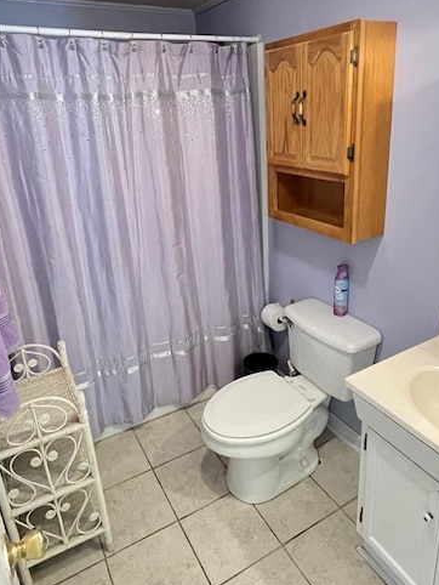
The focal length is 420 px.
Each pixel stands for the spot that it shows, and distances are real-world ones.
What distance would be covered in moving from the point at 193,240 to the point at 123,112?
0.70m

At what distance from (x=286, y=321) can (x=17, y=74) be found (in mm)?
1635

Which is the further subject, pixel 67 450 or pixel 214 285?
pixel 214 285

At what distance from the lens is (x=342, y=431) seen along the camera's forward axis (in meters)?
2.20

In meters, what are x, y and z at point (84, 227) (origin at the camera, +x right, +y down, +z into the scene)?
(-0.61, -0.30, 1.89)

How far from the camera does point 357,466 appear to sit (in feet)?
6.83

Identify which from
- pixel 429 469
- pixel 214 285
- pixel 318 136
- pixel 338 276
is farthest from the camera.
pixel 214 285

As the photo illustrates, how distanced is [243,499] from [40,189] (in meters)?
1.57

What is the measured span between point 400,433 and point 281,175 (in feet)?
3.85

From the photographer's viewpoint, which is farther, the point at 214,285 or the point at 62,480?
the point at 214,285

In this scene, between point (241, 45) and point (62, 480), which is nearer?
point (62, 480)

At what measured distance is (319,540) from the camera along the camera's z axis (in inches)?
69.8

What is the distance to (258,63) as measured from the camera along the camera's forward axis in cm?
200

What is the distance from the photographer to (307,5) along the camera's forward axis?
168cm

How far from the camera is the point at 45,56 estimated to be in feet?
5.22

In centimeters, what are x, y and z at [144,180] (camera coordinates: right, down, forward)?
(-35, -54, 193)

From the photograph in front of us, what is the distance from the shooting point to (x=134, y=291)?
2094 mm

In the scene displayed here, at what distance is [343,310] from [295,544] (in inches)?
37.0

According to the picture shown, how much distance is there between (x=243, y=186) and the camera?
7.17 ft

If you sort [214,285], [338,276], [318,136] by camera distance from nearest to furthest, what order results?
[318,136] < [338,276] < [214,285]

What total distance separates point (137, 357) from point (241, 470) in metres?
0.74

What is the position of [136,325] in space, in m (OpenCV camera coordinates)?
(-0.42, 0.15, 2.15)

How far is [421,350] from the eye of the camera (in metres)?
1.50
